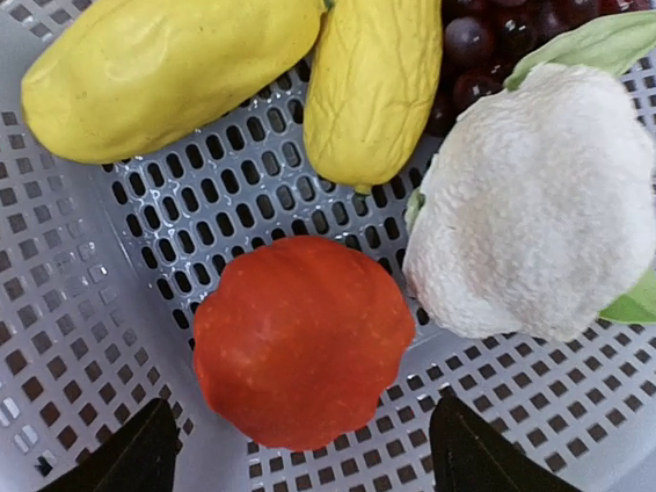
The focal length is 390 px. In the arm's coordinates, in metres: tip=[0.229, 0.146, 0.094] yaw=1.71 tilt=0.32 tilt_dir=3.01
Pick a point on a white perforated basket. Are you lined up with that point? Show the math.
White perforated basket: at (67, 273)
Going straight down, the gripper lands at: (297, 388)
Gap right in the picture ≈ -0.086 m
Gap up in the picture ≈ 0.028 m
Picture right, in the arm's axes = (cos(yaw), sin(yaw)) = (cos(1.71), sin(1.71)) = (-0.139, 0.990)
Picture up, in the arm's axes = (-sin(yaw), cos(yaw)) = (-0.990, -0.139)
Move = gap right · picture right + gap up · picture up = -0.086 · (-0.139, 0.990) + 0.028 · (-0.990, -0.139) = (-0.016, -0.089) m
New position = tip + move = (0.229, 0.146) + (-0.016, -0.089) = (0.213, 0.057) m
Distance to move = √((-0.016)² + (-0.089)²) = 0.090 m
Lined up (within 0.02 m)? 0.090 ≥ 0.02, so no
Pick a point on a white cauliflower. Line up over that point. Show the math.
White cauliflower: at (534, 231)
Going straight down, the gripper lands at: (297, 388)
Gap right in the picture ≈ 0.069 m
Gap up in the picture ≈ 0.047 m
Picture right, in the arm's axes = (cos(yaw), sin(yaw)) = (cos(1.71), sin(1.71)) = (-0.139, 0.990)
Picture up, in the arm's axes = (-sin(yaw), cos(yaw)) = (-0.990, -0.139)
Move = gap right · picture right + gap up · picture up = 0.069 · (-0.139, 0.990) + 0.047 · (-0.990, -0.139) = (-0.056, 0.062) m
New position = tip + move = (0.229, 0.146) + (-0.056, 0.062) = (0.173, 0.208) m
Distance to move = √((-0.056)² + 0.062²) = 0.084 m
Lined up before moving (within 0.02 m)? 0.084 ≥ 0.02, so no
